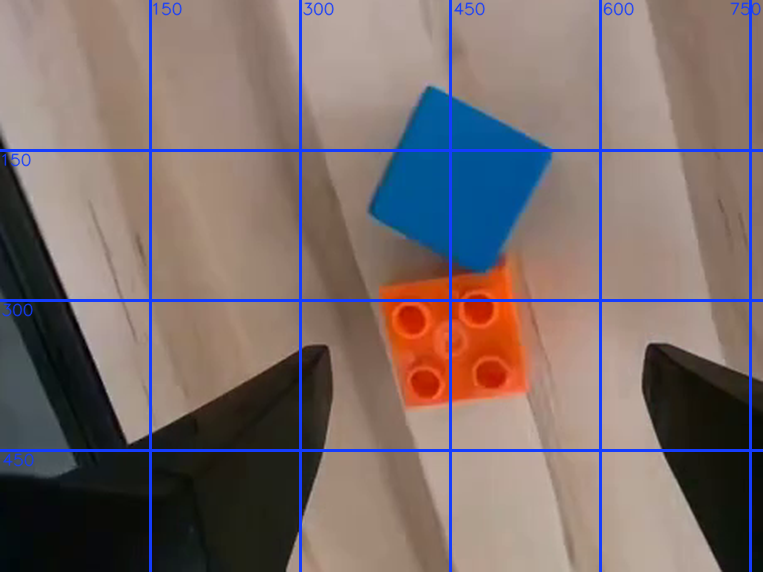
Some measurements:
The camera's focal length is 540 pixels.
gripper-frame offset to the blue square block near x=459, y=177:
0.007 meters left, 0.034 meters up, 0.022 meters forward
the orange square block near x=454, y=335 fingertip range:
0.022 meters
